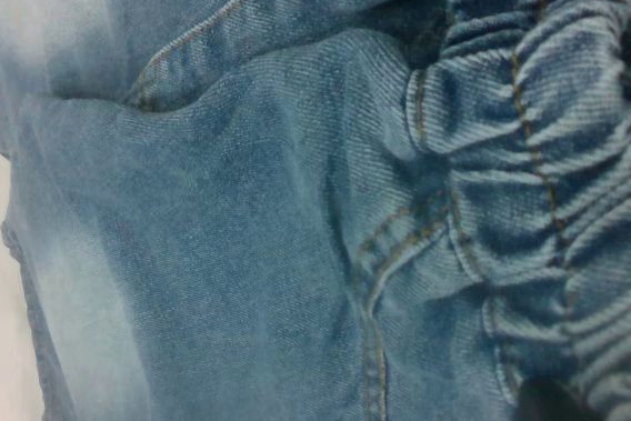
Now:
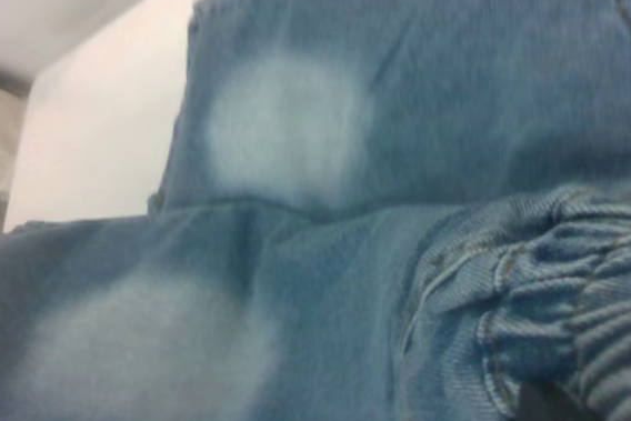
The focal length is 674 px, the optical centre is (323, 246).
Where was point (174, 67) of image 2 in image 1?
out of view
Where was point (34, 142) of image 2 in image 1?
out of view
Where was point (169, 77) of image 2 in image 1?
out of view
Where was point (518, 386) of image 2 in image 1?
on the gripper
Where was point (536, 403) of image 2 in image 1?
on the gripper
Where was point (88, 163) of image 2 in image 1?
out of view
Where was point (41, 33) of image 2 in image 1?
out of view
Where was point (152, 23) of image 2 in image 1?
out of view
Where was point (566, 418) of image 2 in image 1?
on the gripper
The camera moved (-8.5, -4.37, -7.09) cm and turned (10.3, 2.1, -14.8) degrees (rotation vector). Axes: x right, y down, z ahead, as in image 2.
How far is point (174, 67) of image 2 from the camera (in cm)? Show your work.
Match in image 1: out of view, so can't triangulate
Depth: about 62.3 cm
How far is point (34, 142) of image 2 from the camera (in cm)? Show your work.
Match in image 1: out of view, so can't triangulate
Depth: about 92.4 cm
